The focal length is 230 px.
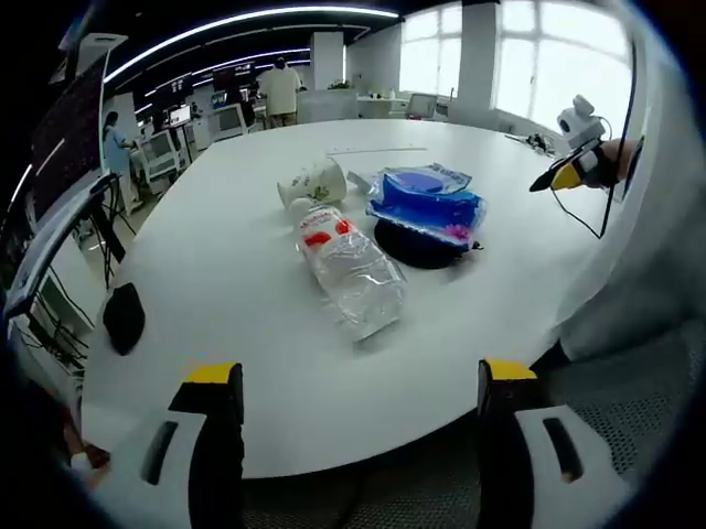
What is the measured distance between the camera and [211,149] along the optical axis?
0.742 metres

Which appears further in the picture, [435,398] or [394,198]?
[394,198]

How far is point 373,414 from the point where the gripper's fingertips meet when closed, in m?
0.058

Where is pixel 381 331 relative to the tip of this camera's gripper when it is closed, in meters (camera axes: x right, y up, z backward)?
(0.019, -0.008, -0.064)

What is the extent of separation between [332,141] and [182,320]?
63.9 centimetres

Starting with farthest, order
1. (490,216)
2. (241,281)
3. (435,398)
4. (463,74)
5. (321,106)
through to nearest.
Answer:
(463,74) > (321,106) > (490,216) > (241,281) > (435,398)

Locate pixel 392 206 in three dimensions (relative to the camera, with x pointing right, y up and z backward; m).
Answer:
(0.039, 0.068, -0.281)

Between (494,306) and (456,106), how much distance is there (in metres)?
3.410

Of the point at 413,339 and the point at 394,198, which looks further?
the point at 394,198

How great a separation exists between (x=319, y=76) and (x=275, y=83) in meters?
3.399

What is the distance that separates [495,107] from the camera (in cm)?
204.2

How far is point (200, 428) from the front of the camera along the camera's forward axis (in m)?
0.110

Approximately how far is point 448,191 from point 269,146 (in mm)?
591

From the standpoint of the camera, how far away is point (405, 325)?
7.53 inches

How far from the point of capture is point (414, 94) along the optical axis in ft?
8.560

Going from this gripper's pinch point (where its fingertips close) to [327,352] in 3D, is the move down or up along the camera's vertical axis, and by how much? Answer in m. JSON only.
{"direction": "down", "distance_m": 0.021}

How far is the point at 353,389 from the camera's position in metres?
0.150

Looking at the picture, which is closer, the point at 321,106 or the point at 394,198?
the point at 394,198

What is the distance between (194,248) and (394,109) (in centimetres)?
359.1

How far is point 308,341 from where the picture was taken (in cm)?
17.9

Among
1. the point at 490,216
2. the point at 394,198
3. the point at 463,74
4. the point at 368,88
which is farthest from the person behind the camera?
the point at 368,88

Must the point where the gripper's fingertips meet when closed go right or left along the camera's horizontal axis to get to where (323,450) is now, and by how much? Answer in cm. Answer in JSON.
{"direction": "left", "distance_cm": 2.2}

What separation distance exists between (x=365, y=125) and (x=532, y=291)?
3.060ft

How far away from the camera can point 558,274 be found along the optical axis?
234mm

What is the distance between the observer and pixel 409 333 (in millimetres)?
186

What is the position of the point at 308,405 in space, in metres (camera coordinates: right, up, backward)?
(-0.037, -0.102, -0.140)

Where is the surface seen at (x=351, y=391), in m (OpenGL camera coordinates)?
(-0.007, -0.094, -0.149)
